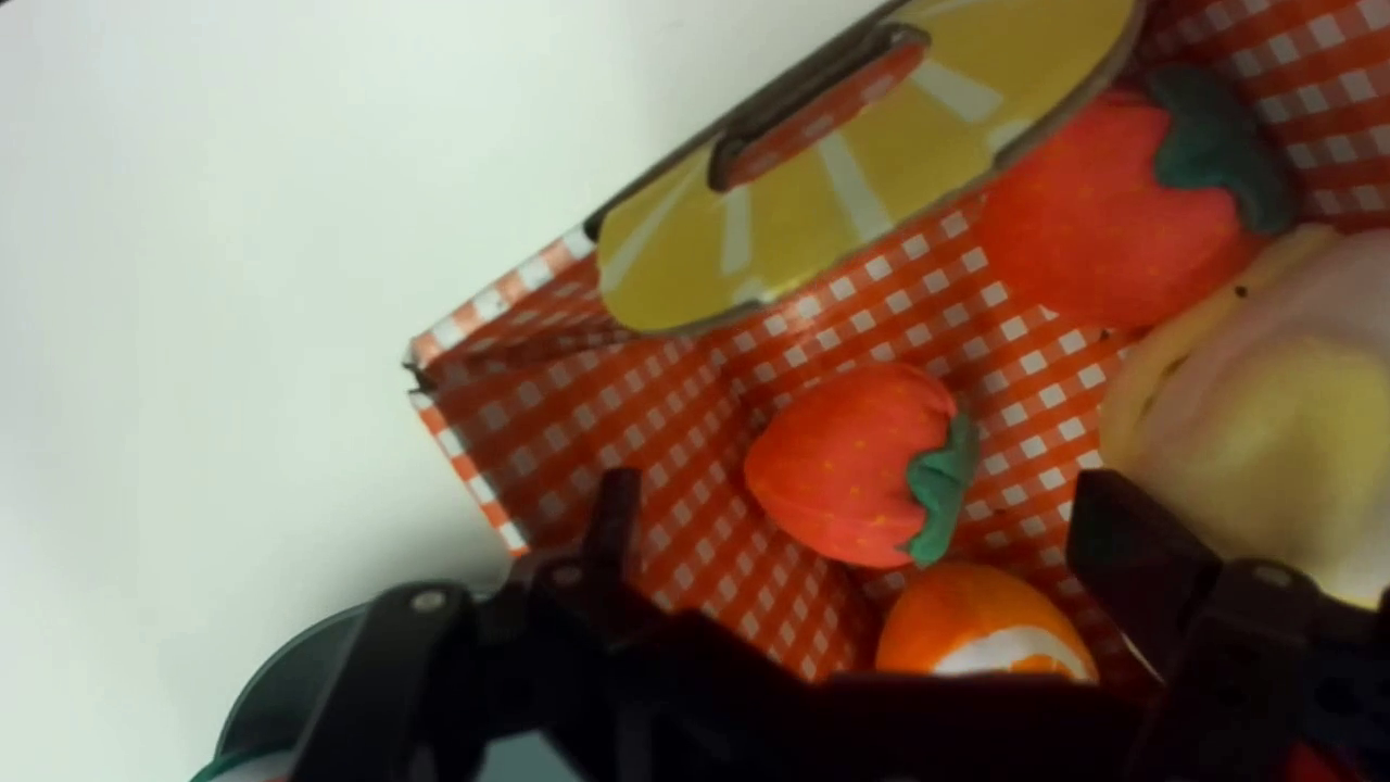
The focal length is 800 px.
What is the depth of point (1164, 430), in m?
0.143
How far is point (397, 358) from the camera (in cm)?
26.7
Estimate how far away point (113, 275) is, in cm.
28.2
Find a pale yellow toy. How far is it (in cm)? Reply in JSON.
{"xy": [1250, 446], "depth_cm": 12.9}
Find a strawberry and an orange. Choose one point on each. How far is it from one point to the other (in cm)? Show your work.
Strawberry: at (841, 466), depth ~ 17.9 cm
Orange: at (978, 620), depth ~ 19.1 cm
Offset in the image plane ~ 5.2 cm
Depth offset = 19.1 - 17.9 = 1.2 cm
Distance = sqrt(offset in the image plane**2 + depth offset**2) = sqrt(5.2**2 + 1.2**2) = 5.3 cm
